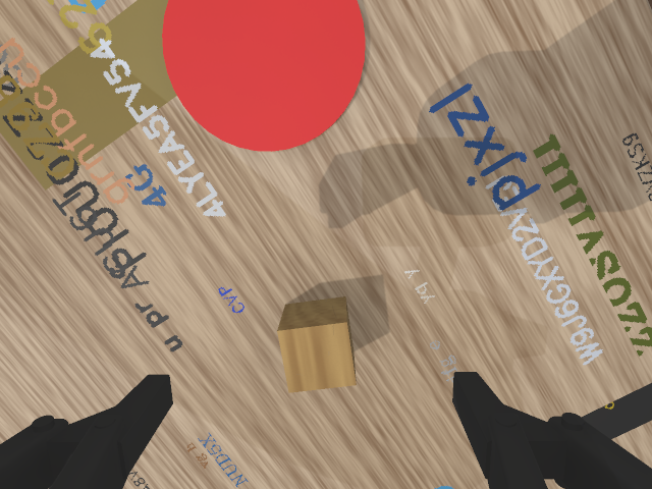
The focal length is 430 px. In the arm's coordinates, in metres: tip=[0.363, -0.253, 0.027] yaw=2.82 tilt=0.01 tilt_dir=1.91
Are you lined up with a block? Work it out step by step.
Block: pixel (317, 344)
Going straight down, the gripper lands at: (321, 285)
Offset right in the image ≈ -0.001 m
Offset up in the image ≈ -0.016 m
Image right, in the arm's axes = (cos(yaw), sin(yaw)) = (cos(2.82), sin(2.82)) = (-0.949, 0.316)
Image up, in the arm's axes = (-sin(yaw), cos(yaw)) = (-0.316, -0.949)
Move = offset right * image right + offset up * image up = -0.001 * (-0.949, 0.316) + (-0.016) * (-0.316, -0.949) = (0.006, 0.015) m
New position = tip + move = (0.363, -0.253) + (0.006, 0.015) = (0.369, -0.238) m
Distance to move = sqrt(0.006^2 + 0.015^2) = 0.016 m
Lined up (within 0.02 m)? 0.016 < 0.02, so yes
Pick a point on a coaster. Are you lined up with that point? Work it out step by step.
Coaster: pixel (264, 66)
Going straight down, the gripper lands at: (321, 285)
Offset right in the image ≈ -0.021 m
Offset up in the image ≈ 0.102 m
Image right, in the arm's axes = (cos(yaw), sin(yaw)) = (cos(2.82), sin(2.82)) = (-0.949, 0.316)
Image up, in the arm's axes = (-sin(yaw), cos(yaw)) = (-0.316, -0.949)
Move = offset right * image right + offset up * image up = -0.021 * (-0.949, 0.316) + 0.102 * (-0.316, -0.949) = (-0.012, -0.103) m
New position = tip + move = (0.363, -0.253) + (-0.012, -0.103) = (0.351, -0.356) m
Distance to move = sqrt((-0.012)^2 + (-0.103)^2) = 0.104 m
Lined up (within 0.02 m)? 0.104 >= 0.02, so no
